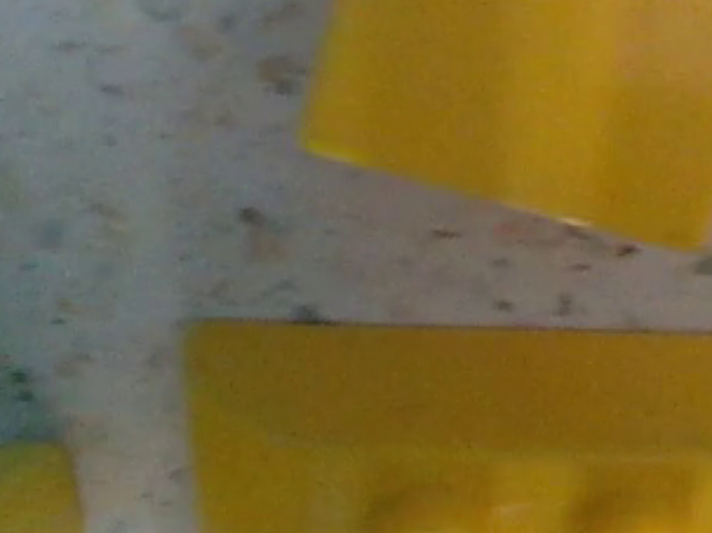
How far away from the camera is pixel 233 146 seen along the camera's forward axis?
8.2cm

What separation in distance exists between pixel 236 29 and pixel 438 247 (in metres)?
0.027

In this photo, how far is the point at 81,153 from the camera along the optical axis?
84 mm

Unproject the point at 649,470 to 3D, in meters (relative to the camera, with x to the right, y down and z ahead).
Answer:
(0.023, 0.016, 0.072)

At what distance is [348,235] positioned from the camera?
3.35 inches

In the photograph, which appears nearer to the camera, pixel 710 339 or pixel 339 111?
pixel 339 111

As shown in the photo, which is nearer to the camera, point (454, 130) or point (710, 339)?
point (454, 130)

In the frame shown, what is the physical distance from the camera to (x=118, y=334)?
0.092m

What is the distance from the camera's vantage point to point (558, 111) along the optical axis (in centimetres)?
6.2

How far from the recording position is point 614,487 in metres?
0.073

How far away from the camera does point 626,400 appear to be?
0.078 m

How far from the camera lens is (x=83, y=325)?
0.302 ft

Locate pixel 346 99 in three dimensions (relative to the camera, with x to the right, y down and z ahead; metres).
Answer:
(-0.001, -0.012, 0.063)

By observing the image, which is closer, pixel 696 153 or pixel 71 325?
pixel 696 153

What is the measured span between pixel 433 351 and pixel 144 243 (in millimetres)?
28

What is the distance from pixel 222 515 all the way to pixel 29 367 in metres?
0.025

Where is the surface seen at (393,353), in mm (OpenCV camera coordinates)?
(4, 8, 85)

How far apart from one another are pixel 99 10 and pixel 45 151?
14mm

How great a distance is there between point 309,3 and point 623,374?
0.042 meters

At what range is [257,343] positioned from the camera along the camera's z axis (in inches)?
3.40

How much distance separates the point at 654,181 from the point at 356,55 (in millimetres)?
23
